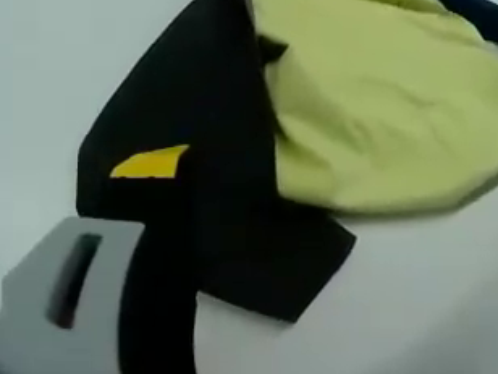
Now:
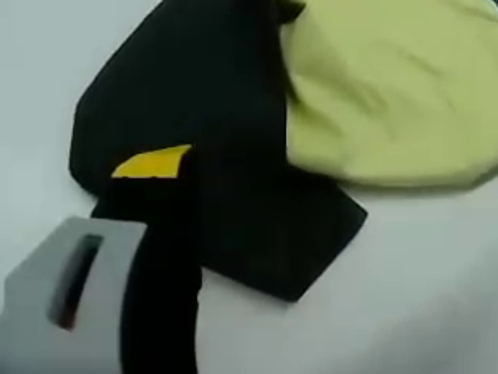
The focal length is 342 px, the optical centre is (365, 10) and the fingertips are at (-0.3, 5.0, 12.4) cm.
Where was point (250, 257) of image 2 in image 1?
[246, 282]
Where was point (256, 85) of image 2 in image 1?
[244, 122]
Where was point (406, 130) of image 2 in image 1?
[391, 159]
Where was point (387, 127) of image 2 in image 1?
[372, 157]
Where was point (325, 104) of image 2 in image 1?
[312, 139]
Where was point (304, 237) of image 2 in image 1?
[298, 262]
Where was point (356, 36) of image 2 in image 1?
[338, 72]
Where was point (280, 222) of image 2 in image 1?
[275, 249]
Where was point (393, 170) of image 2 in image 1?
[380, 198]
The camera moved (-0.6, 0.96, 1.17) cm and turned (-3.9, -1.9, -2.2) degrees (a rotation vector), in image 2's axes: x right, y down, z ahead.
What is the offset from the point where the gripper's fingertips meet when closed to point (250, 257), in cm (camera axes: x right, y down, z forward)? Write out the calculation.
Match in image 1: (246, 282)
Lens distortion: too large to triangulate
Depth by eye ≈ 11.3 cm
Right of the camera ≈ -5.0 cm
Down from the camera ≈ 10.7 cm
Offset = (right, down, depth) - fingertips = (-5.0, 10.7, 11.3) - (-0.3, 5.0, 12.4) = (-4.7, 5.7, -1.1) cm
Would closing now pinch that exact spot? no
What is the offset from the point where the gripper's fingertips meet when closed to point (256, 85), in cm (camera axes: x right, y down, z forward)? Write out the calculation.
Match in image 1: (244, 122)
Lens distortion: too large to triangulate
Depth by eye ≈ 17.3 cm
Right of the camera ≈ -5.8 cm
Down from the camera ≈ 4.0 cm
Offset = (right, down, depth) - fingertips = (-5.8, 4.0, 17.3) - (-0.3, 5.0, 12.4) = (-5.5, -1.0, 4.9) cm
Would closing now pinch that exact spot? no
